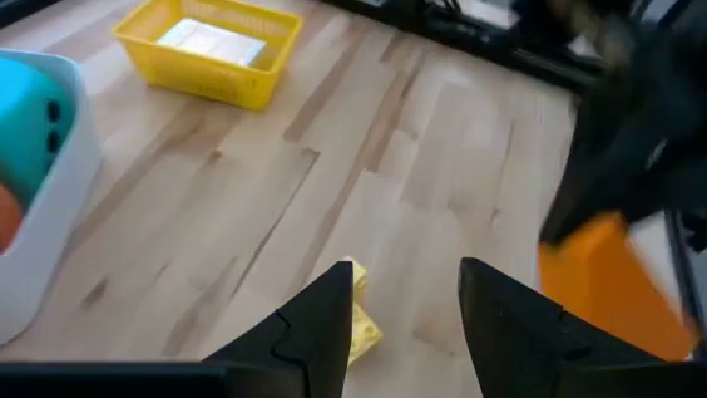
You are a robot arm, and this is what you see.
Order the spot at (260, 352) and the spot at (139, 25) by distance to the camera: which is closest? Tell me briefly. Answer: The spot at (260, 352).
Is the spot at (525, 310) or is the spot at (628, 330) the farther one from the camera? Tell me briefly. Answer: Farther: the spot at (628, 330)
Looking at this photo, what's the depth of the spot at (110, 52) (inches)? Tell me briefly. Answer: Looks like 17.4 inches.
What's the distance to the spot at (544, 104) from the camera position (inches)? Tell me briefly. Answer: Roughly 20.3 inches.
How far is the spot at (139, 25) from the spot at (544, 104) (inches)? Tell me briefly. Answer: ~18.6 inches
Range to the spot at (470, 63) (inches)? Tell me briefly. Answer: Estimated at 21.7 inches.
Say how far the spot at (470, 63) is from the spot at (628, 330). [inches] Tell me briefly. Answer: ~18.4 inches
